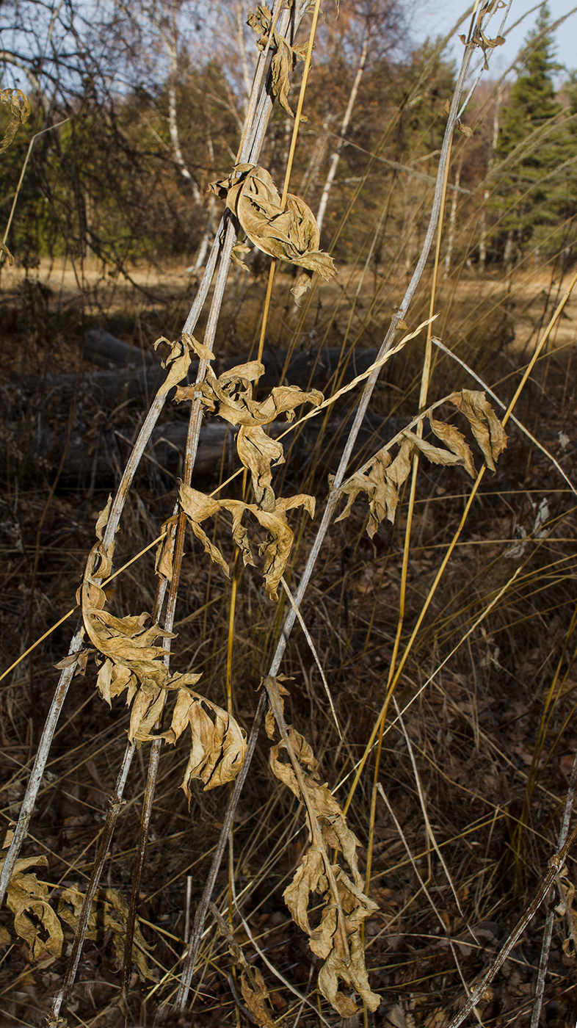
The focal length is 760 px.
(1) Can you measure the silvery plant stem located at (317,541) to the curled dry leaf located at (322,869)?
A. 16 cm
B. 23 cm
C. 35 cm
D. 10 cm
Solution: B
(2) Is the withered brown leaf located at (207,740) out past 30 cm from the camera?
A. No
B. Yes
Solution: B
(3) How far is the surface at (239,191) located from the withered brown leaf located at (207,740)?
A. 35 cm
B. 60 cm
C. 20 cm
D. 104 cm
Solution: A
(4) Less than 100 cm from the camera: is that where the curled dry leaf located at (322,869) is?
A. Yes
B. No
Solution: A
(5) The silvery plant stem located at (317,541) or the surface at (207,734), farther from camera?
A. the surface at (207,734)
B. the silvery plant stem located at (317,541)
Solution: B
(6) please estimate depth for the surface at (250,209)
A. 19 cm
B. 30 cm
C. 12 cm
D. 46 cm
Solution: D
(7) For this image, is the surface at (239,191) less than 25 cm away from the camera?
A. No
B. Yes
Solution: A
